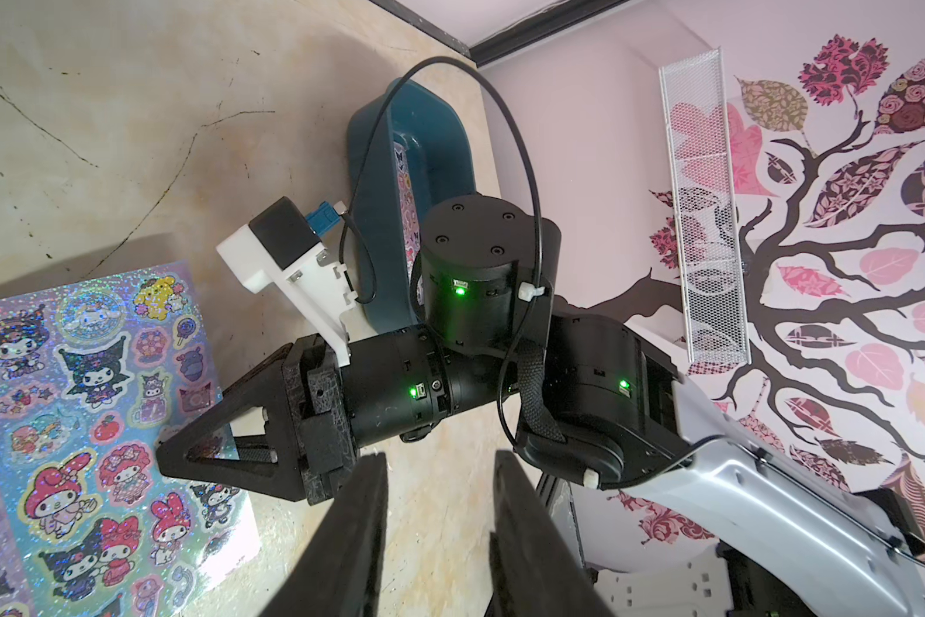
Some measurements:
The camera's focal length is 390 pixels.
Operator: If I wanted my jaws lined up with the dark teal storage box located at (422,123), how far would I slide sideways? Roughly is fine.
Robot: 0.01 meters to the left.
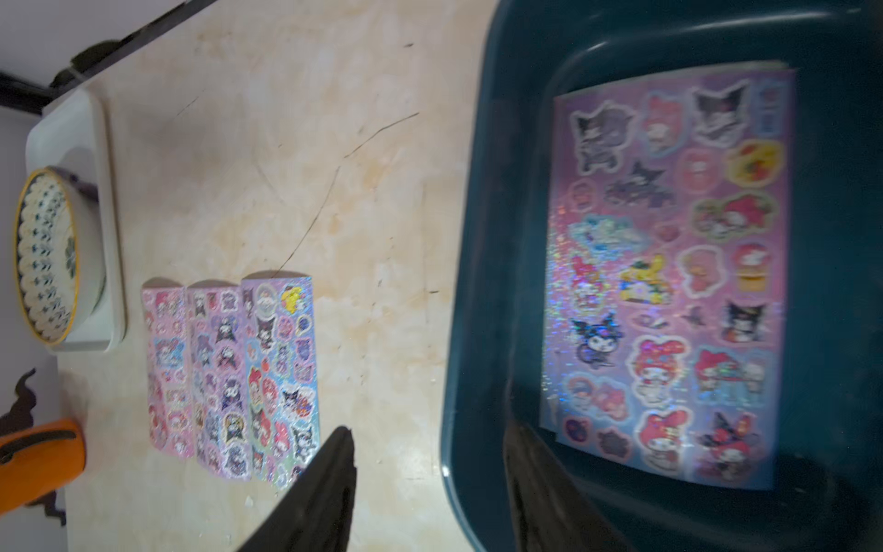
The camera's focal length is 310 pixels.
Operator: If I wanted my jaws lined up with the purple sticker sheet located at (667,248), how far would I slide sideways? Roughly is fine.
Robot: 0.11 meters to the right.
